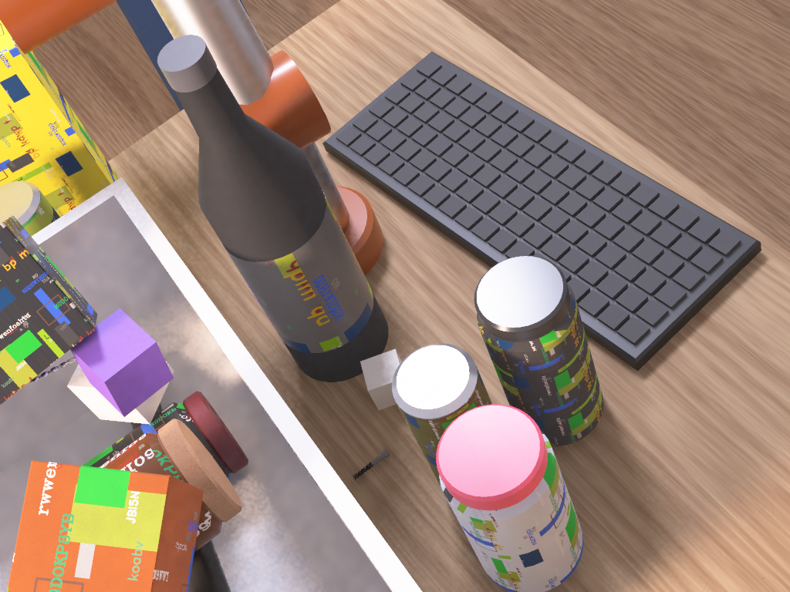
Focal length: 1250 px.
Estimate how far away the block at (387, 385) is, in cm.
88.9
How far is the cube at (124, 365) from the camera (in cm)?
81.0
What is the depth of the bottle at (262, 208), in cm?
81.1
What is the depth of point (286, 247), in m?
0.812
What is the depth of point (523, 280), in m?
0.761
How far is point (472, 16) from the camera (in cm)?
244.3
